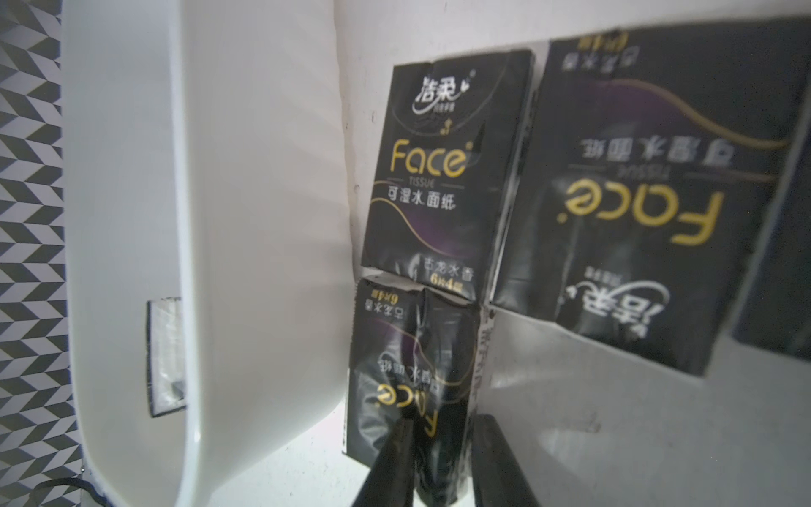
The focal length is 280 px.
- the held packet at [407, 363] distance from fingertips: 2.9 cm
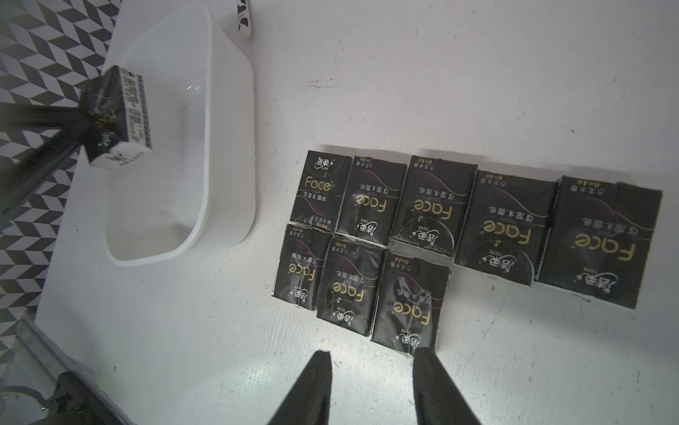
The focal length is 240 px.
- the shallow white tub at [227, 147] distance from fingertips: 20.1 cm
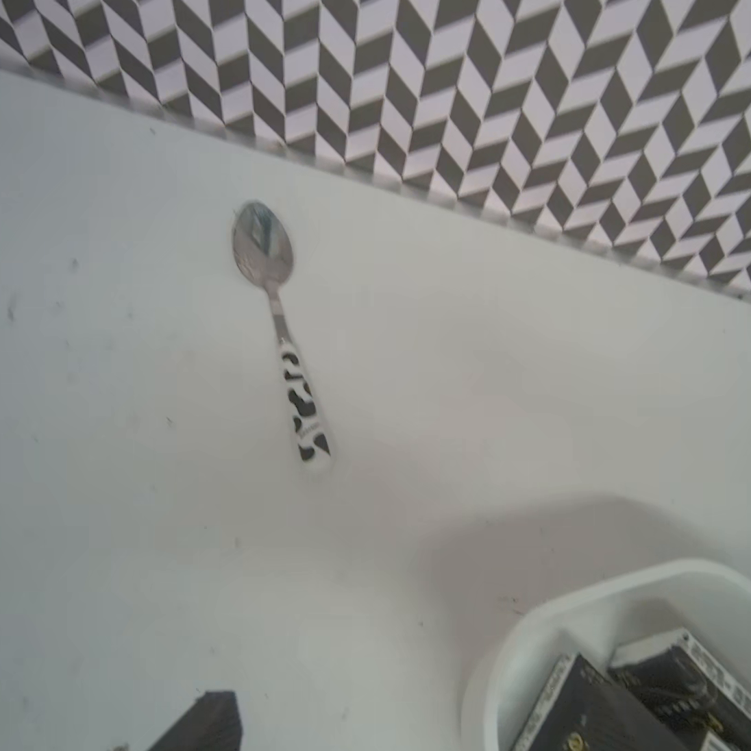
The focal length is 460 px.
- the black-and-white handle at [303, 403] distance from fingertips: 19.9 cm
